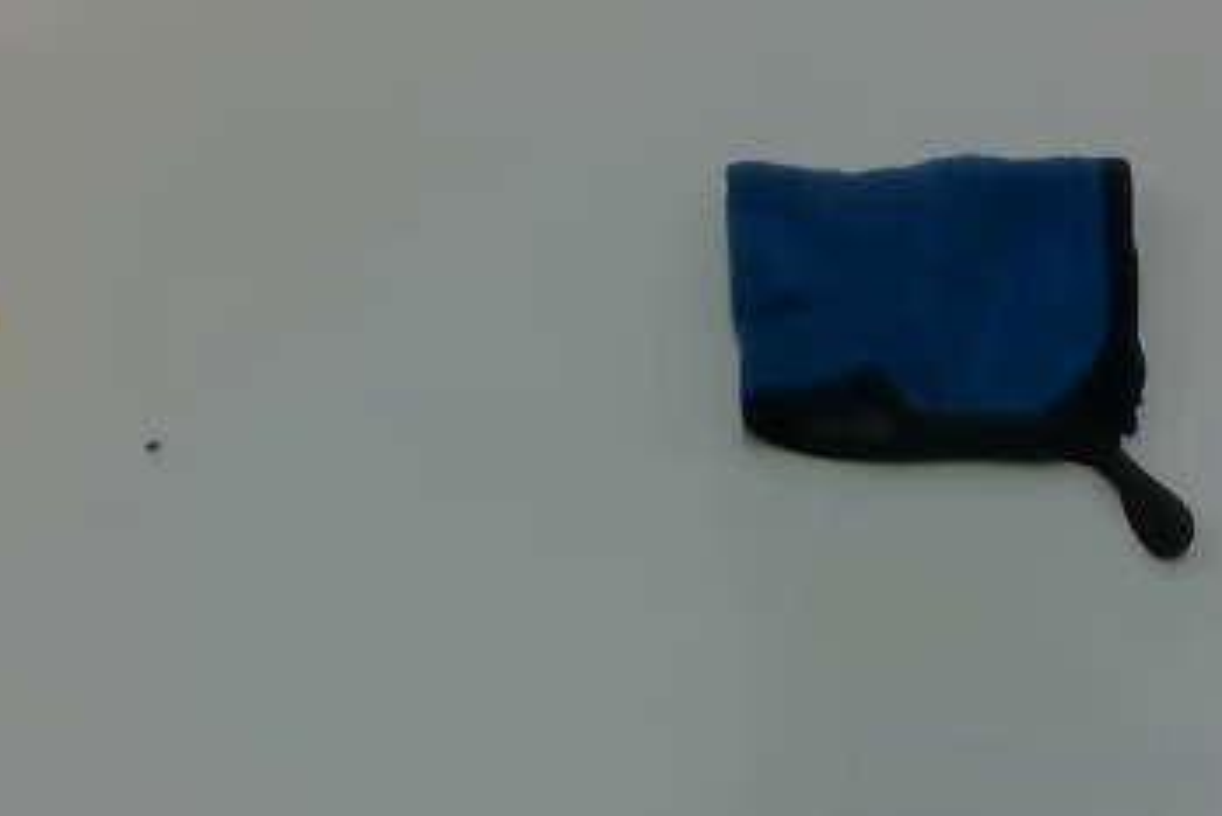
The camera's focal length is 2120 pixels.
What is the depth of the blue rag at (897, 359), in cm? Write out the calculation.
True span ≈ 10.9 cm
Edges: (742, 362), (1138, 355)
Apparent span = √((1138 − 742)² + (362 − 355)²) = 396 px
Depth = focal length × true span / apparent span = 2120 × 10.9 / 396 = 58.4 cm
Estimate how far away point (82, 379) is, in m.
0.603
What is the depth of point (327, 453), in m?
0.590
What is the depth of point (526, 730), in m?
0.544
